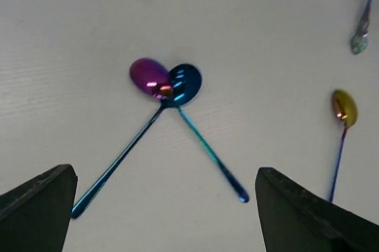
fingertip plane to the gold spoon at (344,108) = 25.0 centimeters
the blue spoon at (185,82) fingertip range = 27.8 centimeters
depth reading for the purple-bowled spoon at (149,77) = 41.2 centimeters
